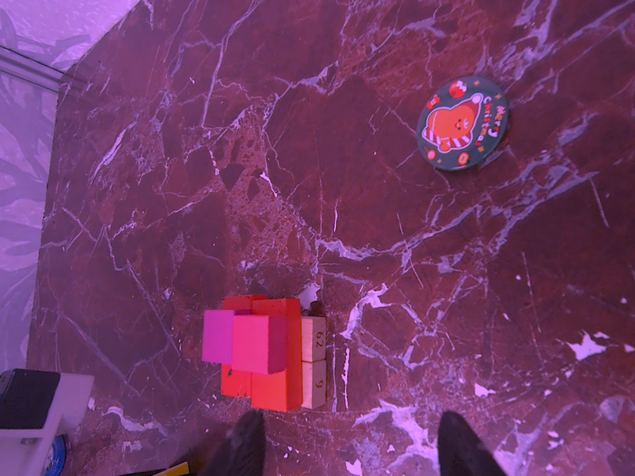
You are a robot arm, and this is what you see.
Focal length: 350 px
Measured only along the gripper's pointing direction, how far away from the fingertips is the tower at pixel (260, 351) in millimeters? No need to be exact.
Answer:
84
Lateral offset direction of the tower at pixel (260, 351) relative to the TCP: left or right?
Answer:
left
